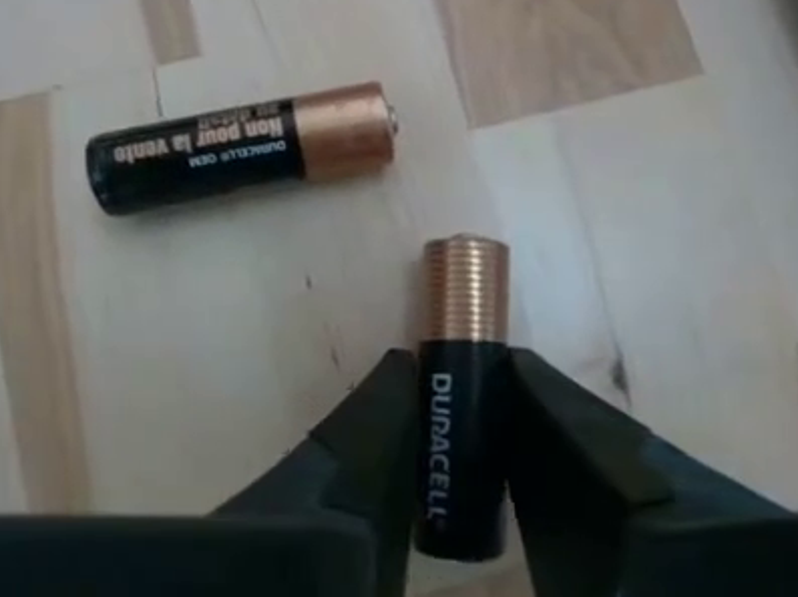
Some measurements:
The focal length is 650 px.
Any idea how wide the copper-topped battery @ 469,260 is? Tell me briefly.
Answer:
10 millimeters
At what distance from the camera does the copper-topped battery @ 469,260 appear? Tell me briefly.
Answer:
83 millimeters.
